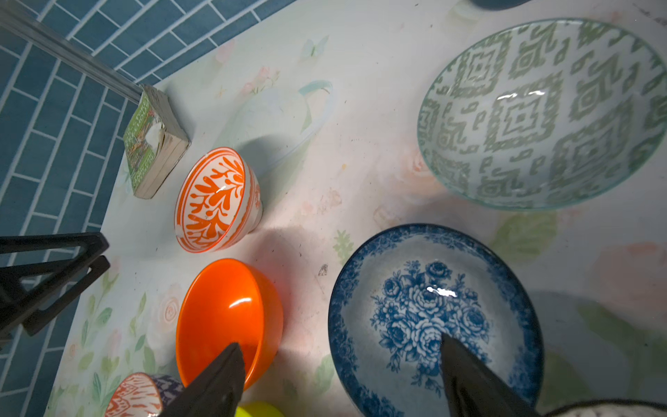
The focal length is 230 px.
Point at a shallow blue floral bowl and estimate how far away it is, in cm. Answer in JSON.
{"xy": [422, 283], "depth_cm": 18.3}
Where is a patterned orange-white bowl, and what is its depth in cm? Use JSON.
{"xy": [219, 203], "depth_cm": 29.0}
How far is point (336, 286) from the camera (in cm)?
16.7
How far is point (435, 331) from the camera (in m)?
0.174
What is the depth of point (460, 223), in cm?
19.4
